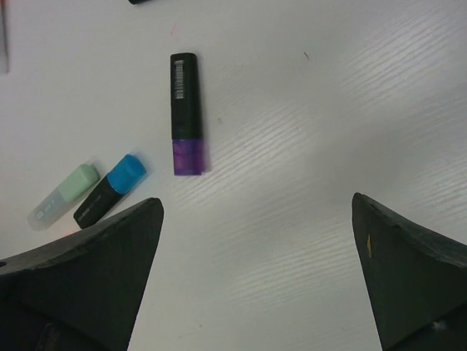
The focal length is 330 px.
Q1. I'd like to know the width of the green cap @ x=86, y=175. (Unit: centimeters) Reply in plain English.
A1. My estimate is 2.3 centimeters.

